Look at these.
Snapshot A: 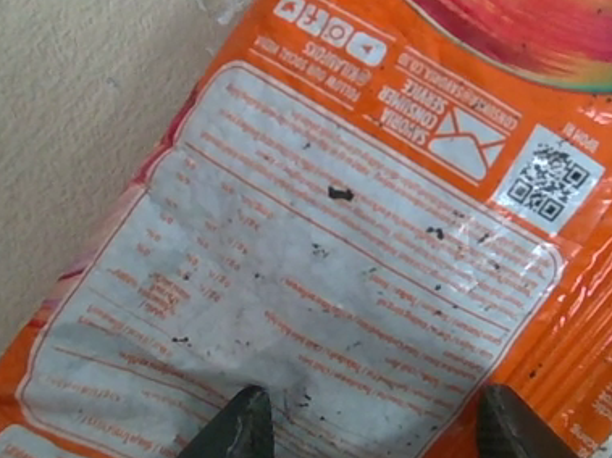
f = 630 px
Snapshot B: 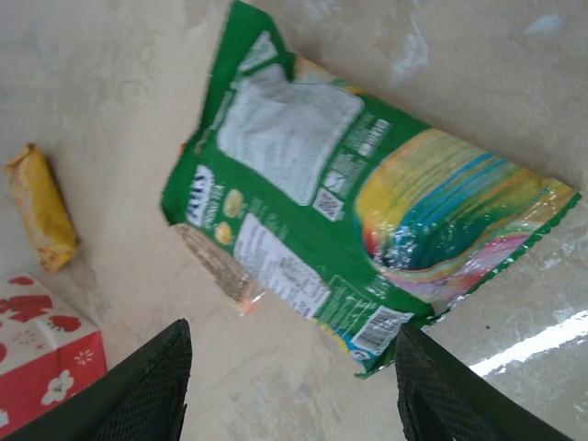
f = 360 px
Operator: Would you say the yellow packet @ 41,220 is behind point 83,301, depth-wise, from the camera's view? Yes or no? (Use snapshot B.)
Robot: No.
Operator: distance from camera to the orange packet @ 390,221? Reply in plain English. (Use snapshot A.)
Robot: The camera is 0.083m from the orange packet @ 390,221.
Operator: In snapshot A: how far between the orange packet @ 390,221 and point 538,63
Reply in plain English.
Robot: Straight line: 0.029m.
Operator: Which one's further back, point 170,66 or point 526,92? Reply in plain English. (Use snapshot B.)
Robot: Point 170,66 is more distant.
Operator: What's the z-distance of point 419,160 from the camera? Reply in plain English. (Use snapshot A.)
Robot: About 0.083m from the camera.
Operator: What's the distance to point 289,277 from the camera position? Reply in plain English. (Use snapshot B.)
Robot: 0.195m or so.
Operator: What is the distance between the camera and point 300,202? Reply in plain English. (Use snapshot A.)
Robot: It's about 0.084m away.
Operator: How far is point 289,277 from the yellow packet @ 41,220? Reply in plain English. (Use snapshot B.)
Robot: Estimated: 0.327m.
